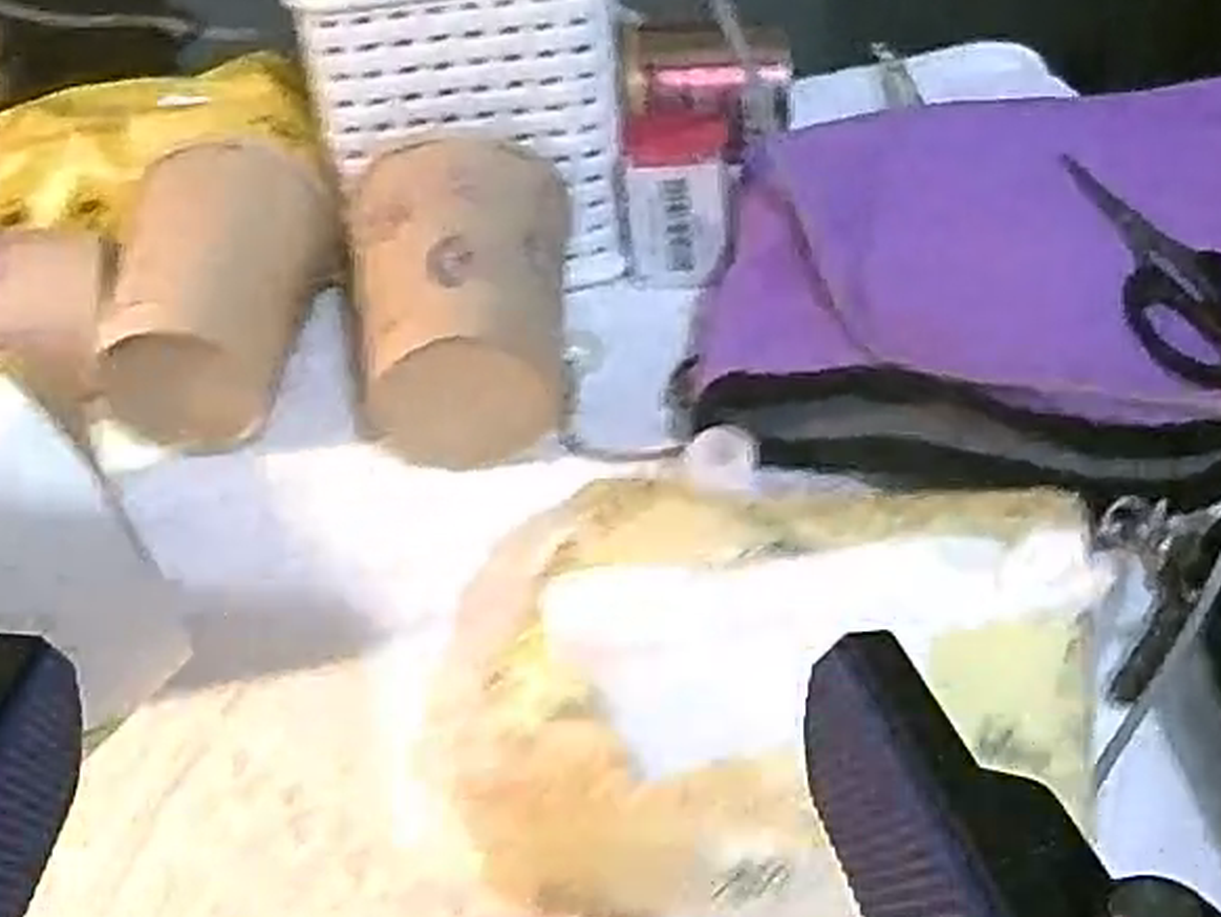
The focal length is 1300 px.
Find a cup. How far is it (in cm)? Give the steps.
Location: (454, 217)
Edges: (459, 137), (459, 464)
Size in the image = 464 − 137 = 327 px
Real size ≈ 9.8 cm
Depth = focal length × real size ÷ size in the image = 1300 × 9.8 ÷ 327 = 39.0 cm
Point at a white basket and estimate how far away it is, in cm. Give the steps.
Location: (512, 55)
Edges: (335, 159), (617, 76)
Size in the image = √((617 − 335)² + (159 − 76)²) = 294 px
Real size ≈ 9.3 cm
Depth = focal length × real size ÷ size in the image = 1300 × 9.3 ÷ 294 = 41.1 cm
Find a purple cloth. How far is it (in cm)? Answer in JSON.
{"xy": [955, 236], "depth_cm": 37.4}
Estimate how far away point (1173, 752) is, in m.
0.248
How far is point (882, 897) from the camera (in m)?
0.092
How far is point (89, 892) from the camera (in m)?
0.262
